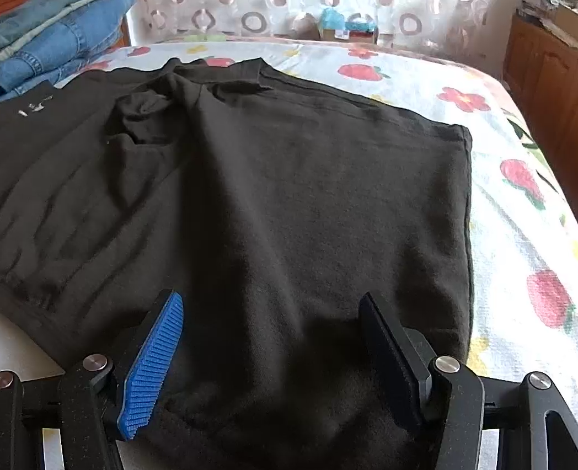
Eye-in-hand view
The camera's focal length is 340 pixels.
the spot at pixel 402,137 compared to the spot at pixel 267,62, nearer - The spot at pixel 402,137.
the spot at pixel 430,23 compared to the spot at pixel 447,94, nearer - The spot at pixel 447,94.
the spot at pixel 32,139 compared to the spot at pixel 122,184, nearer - The spot at pixel 122,184.
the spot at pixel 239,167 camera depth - 175 mm.
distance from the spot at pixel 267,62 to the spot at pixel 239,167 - 207 mm.
